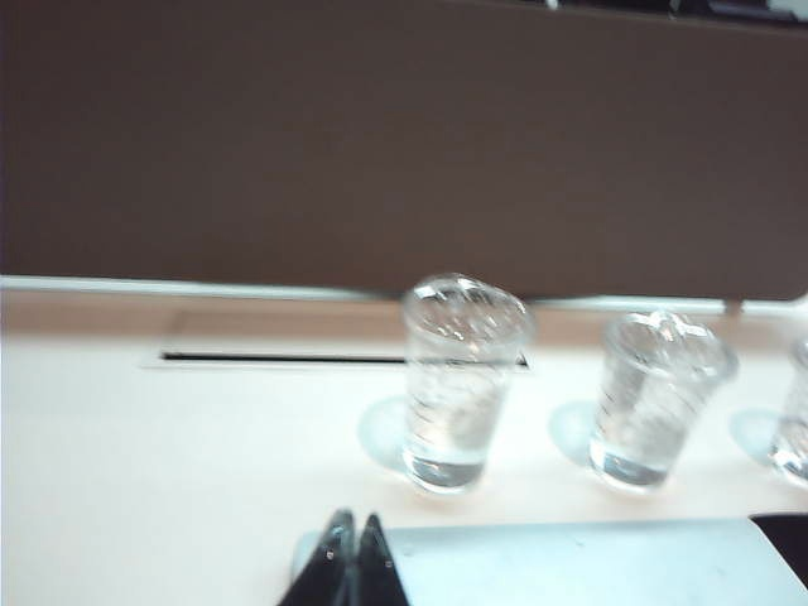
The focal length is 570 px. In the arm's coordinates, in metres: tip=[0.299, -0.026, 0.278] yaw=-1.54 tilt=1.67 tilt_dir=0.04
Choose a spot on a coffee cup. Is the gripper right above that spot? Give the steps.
Coffee cup: at (461, 378)
Going straight down, the gripper lands: below the image
Offset right in the image: about 0.047 m
Offset up in the image: about 0.262 m
Image right, in the arm's axes = (cos(yaw), sin(yaw)) = (cos(-1.54), sin(-1.54)) = (0.031, -1.000)
Image up, in the arm's axes = (-sin(yaw), cos(yaw)) = (1.000, 0.031)
Move = offset right * image right + offset up * image up = 0.047 * (0.031, -1.000) + 0.262 * (1.000, 0.031) = (0.263, -0.039) m
Target = tip + move = (0.299, -0.026) + (0.263, -0.039) = (0.562, -0.065) m
Distance to move = sqrt(0.263^2 + (-0.039)^2) = 0.266 m
Lined up (within 0.02 m)? 0.266 >= 0.02, so no
